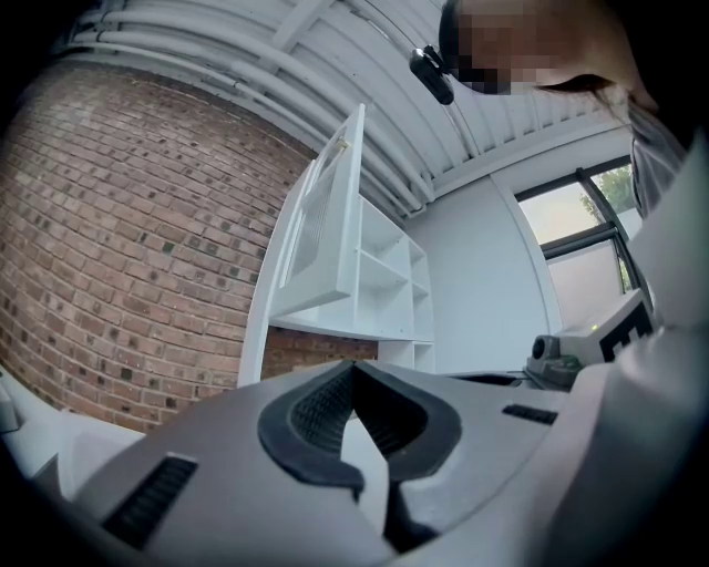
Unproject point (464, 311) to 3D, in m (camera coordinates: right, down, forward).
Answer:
(0.872, 0.242, 1.172)

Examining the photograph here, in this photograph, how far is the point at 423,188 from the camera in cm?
133.2

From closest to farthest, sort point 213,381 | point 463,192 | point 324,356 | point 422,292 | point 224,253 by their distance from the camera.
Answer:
point 213,381 < point 224,253 < point 324,356 < point 422,292 < point 463,192

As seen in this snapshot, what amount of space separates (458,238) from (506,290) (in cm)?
64.4

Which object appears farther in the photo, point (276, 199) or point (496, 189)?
point (496, 189)

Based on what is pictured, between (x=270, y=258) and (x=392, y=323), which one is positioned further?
(x=392, y=323)

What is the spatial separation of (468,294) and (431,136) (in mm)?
1487

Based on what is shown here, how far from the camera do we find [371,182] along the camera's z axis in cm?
143.1

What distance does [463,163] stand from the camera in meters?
1.37

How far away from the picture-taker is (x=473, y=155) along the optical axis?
1266mm

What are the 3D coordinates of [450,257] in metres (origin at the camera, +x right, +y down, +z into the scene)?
(0.877, -0.219, 1.399)

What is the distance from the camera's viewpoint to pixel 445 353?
1.17 m

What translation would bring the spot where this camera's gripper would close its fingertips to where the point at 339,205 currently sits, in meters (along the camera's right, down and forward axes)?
(-0.028, -0.153, 0.097)

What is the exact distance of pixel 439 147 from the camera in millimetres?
1292

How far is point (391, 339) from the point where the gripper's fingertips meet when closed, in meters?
0.74

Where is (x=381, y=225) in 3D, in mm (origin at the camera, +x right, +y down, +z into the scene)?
(163, -338, 968)

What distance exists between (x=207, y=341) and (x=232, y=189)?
676mm

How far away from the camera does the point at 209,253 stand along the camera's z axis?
0.53 meters

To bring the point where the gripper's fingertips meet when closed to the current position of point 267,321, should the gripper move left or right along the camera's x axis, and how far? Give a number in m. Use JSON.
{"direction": "left", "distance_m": 0.215}

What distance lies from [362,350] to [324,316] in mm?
439

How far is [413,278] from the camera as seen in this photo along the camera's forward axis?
1204 mm

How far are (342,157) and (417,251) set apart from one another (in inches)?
40.77

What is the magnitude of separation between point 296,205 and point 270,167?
1.990 ft

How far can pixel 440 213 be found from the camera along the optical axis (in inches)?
63.72

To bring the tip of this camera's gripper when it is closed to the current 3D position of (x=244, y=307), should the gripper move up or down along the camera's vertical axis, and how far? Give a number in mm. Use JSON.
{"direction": "down", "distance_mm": 51}

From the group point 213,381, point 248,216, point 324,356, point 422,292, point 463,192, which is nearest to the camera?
point 213,381
